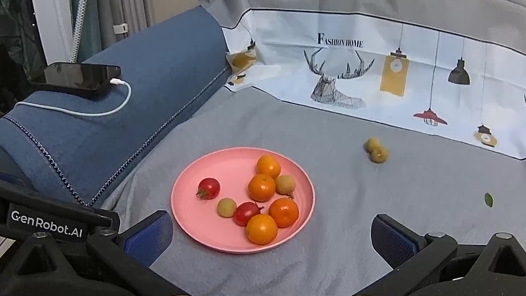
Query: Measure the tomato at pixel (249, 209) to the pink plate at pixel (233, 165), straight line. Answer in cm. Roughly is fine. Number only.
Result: 11
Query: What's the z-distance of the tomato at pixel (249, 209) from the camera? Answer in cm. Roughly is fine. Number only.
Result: 38
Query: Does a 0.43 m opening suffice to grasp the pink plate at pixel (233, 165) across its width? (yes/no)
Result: Yes.
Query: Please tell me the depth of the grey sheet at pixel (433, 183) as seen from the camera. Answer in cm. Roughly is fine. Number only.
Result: 45
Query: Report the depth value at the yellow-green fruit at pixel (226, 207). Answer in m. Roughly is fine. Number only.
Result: 0.39
